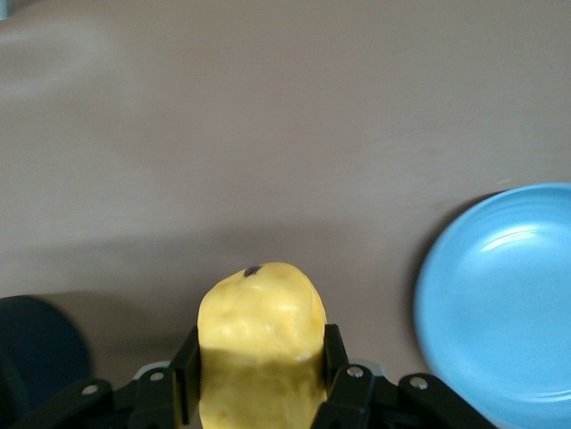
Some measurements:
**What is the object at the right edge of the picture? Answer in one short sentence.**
It is a light blue plate or shallow dish.

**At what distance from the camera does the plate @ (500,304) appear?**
284 millimeters

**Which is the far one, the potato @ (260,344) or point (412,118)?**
point (412,118)

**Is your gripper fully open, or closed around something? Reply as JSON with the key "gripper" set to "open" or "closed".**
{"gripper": "closed"}

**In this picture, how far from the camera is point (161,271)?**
334 millimeters

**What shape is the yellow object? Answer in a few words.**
a rounded, lumpy oval

